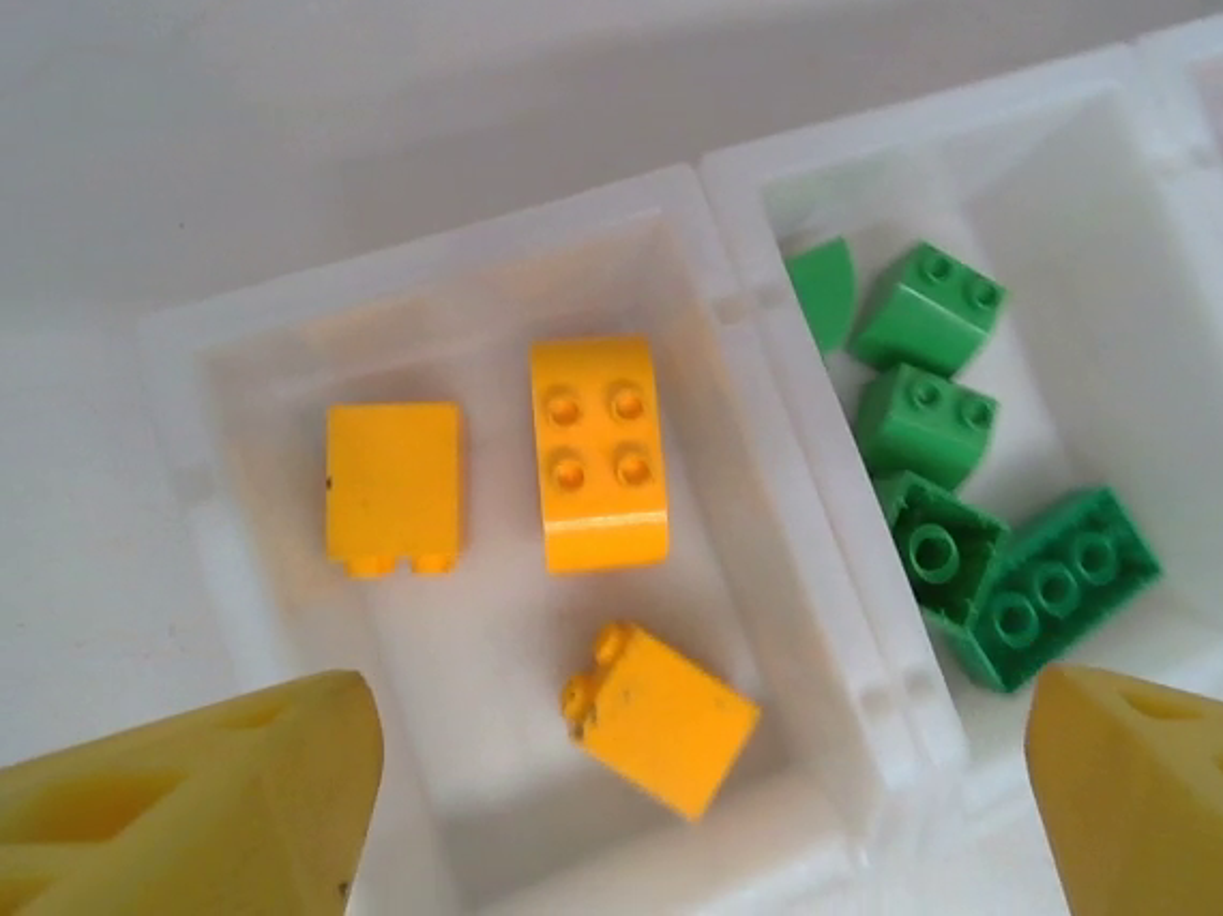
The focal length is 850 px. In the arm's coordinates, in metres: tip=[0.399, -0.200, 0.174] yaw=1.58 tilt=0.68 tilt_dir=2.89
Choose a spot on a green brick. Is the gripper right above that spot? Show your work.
Green brick: at (932, 309)
Spot straight below the gripper: (600, 635)
Error right in the picture ≈ 0.096 m
Error up in the picture ≈ 0.090 m
Picture right, in the arm's axes = (cos(yaw), sin(yaw)) = (cos(1.58), sin(1.58)) = (-0.009, 1.000)
Picture up, in the arm's axes = (-sin(yaw), cos(yaw)) = (-1.000, -0.009)
Move = error right * picture right + error up * picture up = 0.096 * (-0.009, 1.000) + 0.090 * (-1.000, -0.009) = (-0.091, 0.095) m
Goal = tip + move = (0.399, -0.200) + (-0.091, 0.095) = (0.308, -0.105) m
Length of the move = sqrt((-0.091)^2 + 0.095^2) = 0.132 m
Lined up (within 0.02 m)? 0.132 >= 0.02, so no
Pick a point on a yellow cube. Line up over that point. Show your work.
Yellow cube: at (393, 481)
Spot straight below the gripper: (600, 635)
Error right in the picture ≈ -0.052 m
Error up in the picture ≈ 0.038 m
Picture right, in the arm's axes = (cos(yaw), sin(yaw)) = (cos(1.58), sin(1.58)) = (-0.009, 1.000)
Picture up, in the arm's axes = (-sin(yaw), cos(yaw)) = (-1.000, -0.009)
Move = error right * picture right + error up * picture up = -0.052 * (-0.009, 1.000) + 0.038 * (-1.000, -0.009) = (-0.038, -0.052) m
Goal = tip + move = (0.399, -0.200) + (-0.038, -0.052) = (0.361, -0.252) m
Length of the move = sqrt((-0.038)^2 + (-0.052)^2) = 0.064 m
Lined up before the move (within 0.02 m)? 0.064 >= 0.02, so no
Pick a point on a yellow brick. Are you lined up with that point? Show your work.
Yellow brick: at (646, 713)
Spot straight below the gripper: (600, 635)
Error right in the picture ≈ 0.012 m
Error up in the picture ≈ -0.019 m
Picture right, in the arm's axes = (cos(yaw), sin(yaw)) = (cos(1.58), sin(1.58)) = (-0.009, 1.000)
Picture up, in the arm's axes = (-sin(yaw), cos(yaw)) = (-1.000, -0.009)
Move = error right * picture right + error up * picture up = 0.012 * (-0.009, 1.000) + (-0.019) * (-1.000, -0.009) = (0.019, 0.012) m
Goal = tip + move = (0.399, -0.200) + (0.019, 0.012) = (0.418, -0.188) m
Length of the move = sqrt(0.019^2 + 0.012^2) = 0.022 m
Lined up (within 0.02 m)? 0.022 >= 0.02, so no
